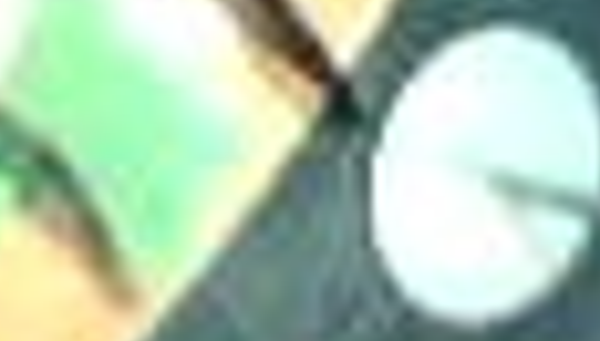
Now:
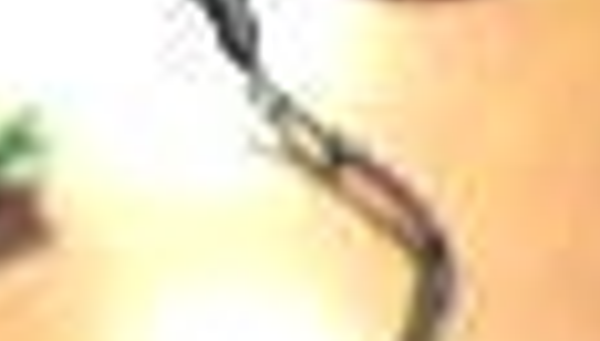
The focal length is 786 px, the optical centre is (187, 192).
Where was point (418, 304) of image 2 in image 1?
out of view
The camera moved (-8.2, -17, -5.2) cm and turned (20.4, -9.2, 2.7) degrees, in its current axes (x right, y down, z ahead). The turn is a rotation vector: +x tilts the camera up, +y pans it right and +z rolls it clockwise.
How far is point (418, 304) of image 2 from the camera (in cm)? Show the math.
In image 1: out of view, so can't triangulate
Estimated depth ≈ 23.3 cm
